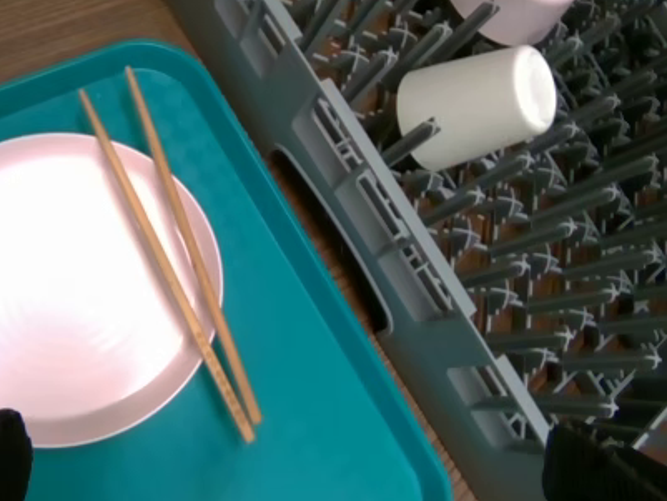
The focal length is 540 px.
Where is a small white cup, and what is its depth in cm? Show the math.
Position in the image: (484, 92)
Opposite edges: (399, 128), (554, 83)
Size in the image = sqrt((554 - 399)**2 + (128 - 83)**2) = 161 px
Physical size ~ 10.1 cm
Depth = focal length * physical size / size in the image = 540 * 10.1 / 161 = 33.9 cm
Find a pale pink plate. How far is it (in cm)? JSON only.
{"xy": [34, 328], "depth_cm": 32.0}
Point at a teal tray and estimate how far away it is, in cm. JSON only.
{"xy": [338, 480], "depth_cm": 36.3}
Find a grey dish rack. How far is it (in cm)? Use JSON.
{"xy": [589, 265], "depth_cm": 43.1}
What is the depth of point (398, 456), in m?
0.381
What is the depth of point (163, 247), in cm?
34.7
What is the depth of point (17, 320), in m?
0.318
